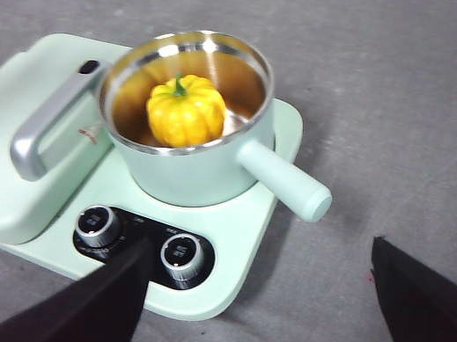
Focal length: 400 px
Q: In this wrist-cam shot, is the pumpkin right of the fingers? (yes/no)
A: No
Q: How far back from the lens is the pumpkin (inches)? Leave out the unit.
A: 15.0
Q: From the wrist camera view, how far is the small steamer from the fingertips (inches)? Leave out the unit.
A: 8.7
